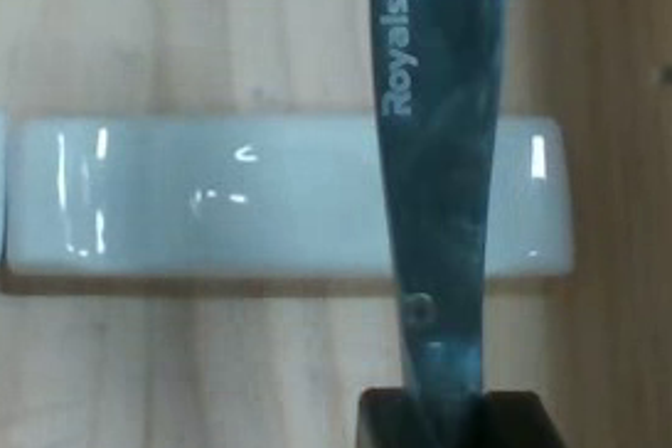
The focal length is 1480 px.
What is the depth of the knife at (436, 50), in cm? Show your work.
Physical size ~ 1.5 cm
Endpoints: (373, 52), (504, 49)
Size in pixels = sqrt((504 - 373)**2 + (52 - 49)**2) = 131 px
Distance = focal length * physical size / size in pixels = 1480 * 1.5 / 131 = 16.9 cm
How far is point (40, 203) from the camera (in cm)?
29.5
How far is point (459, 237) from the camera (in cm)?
17.9
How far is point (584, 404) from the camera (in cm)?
30.0
